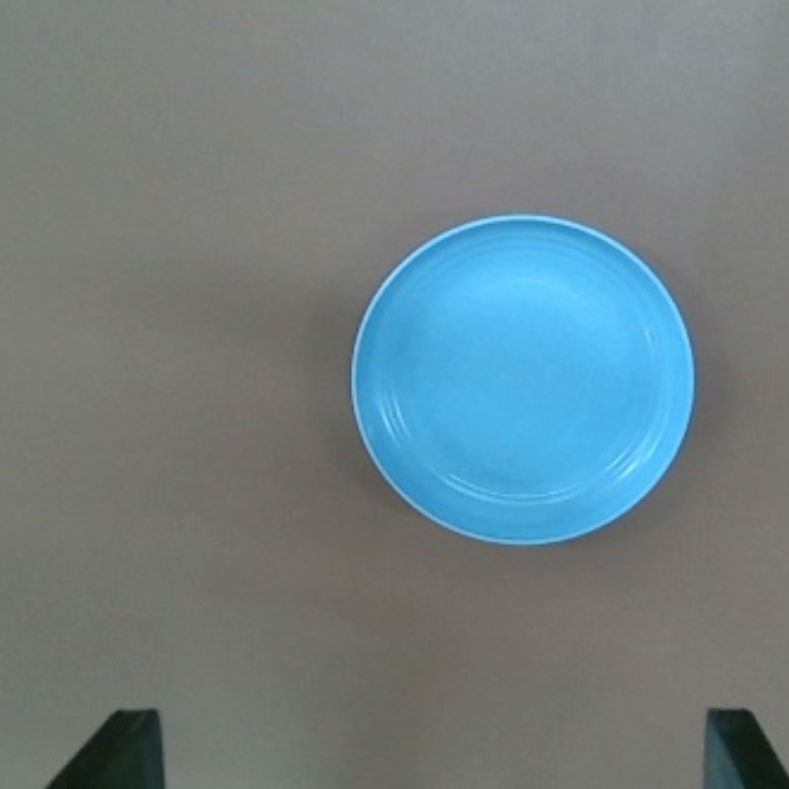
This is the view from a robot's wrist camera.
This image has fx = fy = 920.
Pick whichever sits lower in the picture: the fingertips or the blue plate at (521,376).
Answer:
The fingertips are lower in the picture.
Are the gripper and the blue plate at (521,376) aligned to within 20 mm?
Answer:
No
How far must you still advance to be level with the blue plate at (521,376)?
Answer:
Still 39.0 cm.
